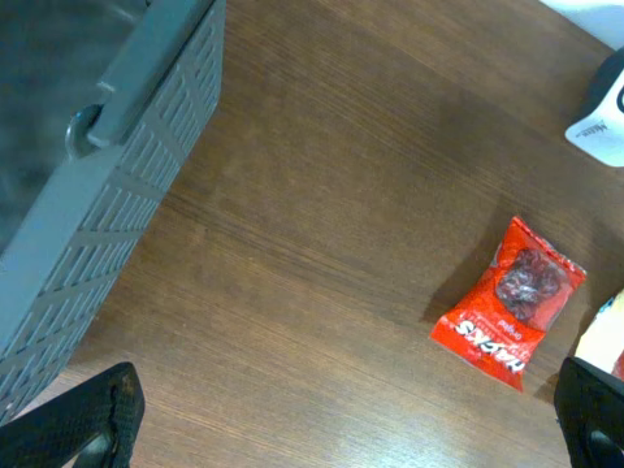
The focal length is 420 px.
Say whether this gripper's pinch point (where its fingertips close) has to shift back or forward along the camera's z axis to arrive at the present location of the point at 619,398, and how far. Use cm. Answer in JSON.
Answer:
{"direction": "back", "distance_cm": 2.3}

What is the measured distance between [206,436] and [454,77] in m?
0.468

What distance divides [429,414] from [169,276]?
1.022ft

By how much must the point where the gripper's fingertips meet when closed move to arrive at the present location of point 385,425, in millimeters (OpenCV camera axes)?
(71, 172, 351)

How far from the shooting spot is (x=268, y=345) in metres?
0.437

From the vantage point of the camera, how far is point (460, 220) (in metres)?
0.465

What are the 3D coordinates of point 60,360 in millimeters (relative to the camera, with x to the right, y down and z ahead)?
(-196, 100, 349)

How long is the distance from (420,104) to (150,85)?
364mm

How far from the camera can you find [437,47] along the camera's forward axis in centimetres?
47.1

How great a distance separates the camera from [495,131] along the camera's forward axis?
1.557 ft

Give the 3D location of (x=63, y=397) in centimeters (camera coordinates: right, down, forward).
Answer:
(-4.4, 2.9, 7.9)

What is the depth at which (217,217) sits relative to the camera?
43.7 cm

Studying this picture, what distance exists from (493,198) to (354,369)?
250mm

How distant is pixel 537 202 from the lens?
1.564ft

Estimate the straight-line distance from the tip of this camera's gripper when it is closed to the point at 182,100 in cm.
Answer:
23.4

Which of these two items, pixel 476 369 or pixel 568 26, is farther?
pixel 568 26

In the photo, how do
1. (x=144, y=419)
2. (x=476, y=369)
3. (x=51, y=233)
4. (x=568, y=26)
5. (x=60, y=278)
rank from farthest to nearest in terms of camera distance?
1. (x=568, y=26)
2. (x=476, y=369)
3. (x=144, y=419)
4. (x=60, y=278)
5. (x=51, y=233)

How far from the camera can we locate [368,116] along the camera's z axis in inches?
18.06

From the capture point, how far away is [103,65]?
1.317 feet

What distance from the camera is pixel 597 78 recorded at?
0.479 metres

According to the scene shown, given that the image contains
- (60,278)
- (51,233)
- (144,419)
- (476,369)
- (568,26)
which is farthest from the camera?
(568,26)

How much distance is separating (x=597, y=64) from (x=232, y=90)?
0.446 meters

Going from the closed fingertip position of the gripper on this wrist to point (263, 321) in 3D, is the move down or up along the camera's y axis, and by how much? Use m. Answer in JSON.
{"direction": "down", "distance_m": 0.056}

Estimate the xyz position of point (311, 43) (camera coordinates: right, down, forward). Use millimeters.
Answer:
(0, -205, 456)

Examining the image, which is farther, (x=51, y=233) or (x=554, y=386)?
(x=554, y=386)

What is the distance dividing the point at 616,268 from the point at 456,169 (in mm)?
242

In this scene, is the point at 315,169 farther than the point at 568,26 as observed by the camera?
No
